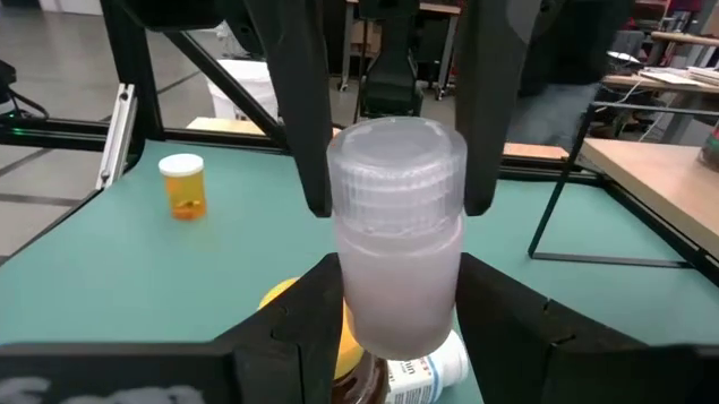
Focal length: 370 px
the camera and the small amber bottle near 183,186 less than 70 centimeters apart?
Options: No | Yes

Yes

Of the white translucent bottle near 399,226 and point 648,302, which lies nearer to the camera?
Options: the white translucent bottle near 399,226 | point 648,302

the white translucent bottle near 399,226

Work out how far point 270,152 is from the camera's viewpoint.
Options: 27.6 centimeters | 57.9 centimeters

57.9 centimeters

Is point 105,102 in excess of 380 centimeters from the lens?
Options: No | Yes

No

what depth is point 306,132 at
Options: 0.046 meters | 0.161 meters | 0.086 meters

0.086 meters

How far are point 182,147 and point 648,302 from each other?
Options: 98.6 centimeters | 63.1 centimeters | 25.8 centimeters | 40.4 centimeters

63.1 centimeters

